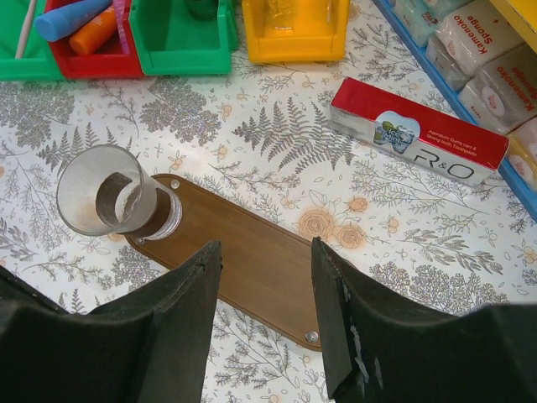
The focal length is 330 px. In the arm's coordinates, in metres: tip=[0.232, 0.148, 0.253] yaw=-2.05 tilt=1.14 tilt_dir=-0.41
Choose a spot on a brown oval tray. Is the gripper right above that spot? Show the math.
Brown oval tray: pixel (260, 260)
Where the gripper would land: (296, 273)
Offset right in the picture ≈ -0.040 m
Offset up in the picture ≈ 0.014 m
Picture right, in the arm's axes = (cos(yaw), sin(yaw)) = (cos(-2.05), sin(-2.05)) = (-0.461, -0.887)
Picture up, in the arm's axes = (-sin(yaw), cos(yaw)) = (0.887, -0.461)
Move = offset right * picture right + offset up * picture up = -0.040 * (-0.461, -0.887) + 0.014 * (0.887, -0.461) = (0.031, 0.029) m
Target = tip + move = (0.232, 0.148) + (0.031, 0.029) = (0.263, 0.177) m
Distance to move = sqrt(0.031^2 + 0.029^2) = 0.042 m
Lined up (within 0.02 m)? 0.042 >= 0.02, so no
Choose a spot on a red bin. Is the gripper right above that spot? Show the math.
Red bin: pixel (84, 63)
Where the gripper would land: (296, 273)
Offset right in the picture ≈ -0.281 m
Offset up in the picture ≈ 0.277 m
Picture right, in the arm's axes = (cos(yaw), sin(yaw)) = (cos(-2.05), sin(-2.05)) = (-0.461, -0.887)
Picture up, in the arm's axes = (-sin(yaw), cos(yaw)) = (0.887, -0.461)
Move = offset right * picture right + offset up * picture up = -0.281 * (-0.461, -0.887) + 0.277 * (0.887, -0.461) = (0.375, 0.122) m
Target = tip + move = (0.232, 0.148) + (0.375, 0.122) = (0.607, 0.270) m
Distance to move = sqrt(0.375^2 + 0.122^2) = 0.394 m
Lined up (within 0.02 m)? 0.394 >= 0.02, so no
